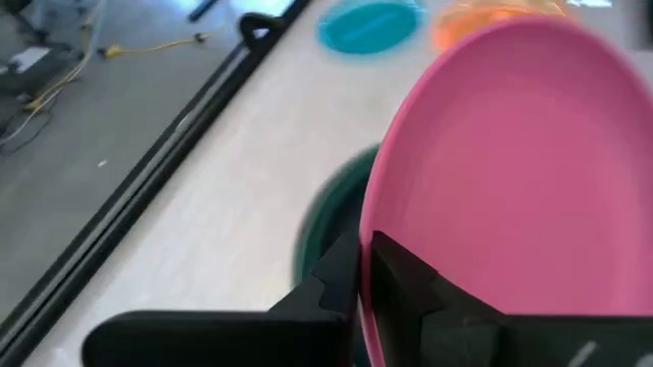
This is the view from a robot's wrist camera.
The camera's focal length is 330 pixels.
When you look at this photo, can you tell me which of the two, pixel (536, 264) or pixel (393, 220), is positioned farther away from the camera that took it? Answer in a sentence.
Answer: Of pixel (536, 264) and pixel (393, 220), the camera is farther from pixel (536, 264).
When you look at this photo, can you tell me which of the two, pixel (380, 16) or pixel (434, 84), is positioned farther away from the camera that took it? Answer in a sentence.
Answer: Of pixel (380, 16) and pixel (434, 84), the camera is farther from pixel (380, 16).
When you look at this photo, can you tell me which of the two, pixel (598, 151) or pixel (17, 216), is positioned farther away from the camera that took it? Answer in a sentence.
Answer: Of pixel (598, 151) and pixel (17, 216), the camera is farther from pixel (17, 216).
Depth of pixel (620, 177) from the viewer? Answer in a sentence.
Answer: The depth of pixel (620, 177) is 153 mm.
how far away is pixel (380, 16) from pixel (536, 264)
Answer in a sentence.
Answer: As the crow flies, pixel (536, 264) to pixel (380, 16) is 452 mm.
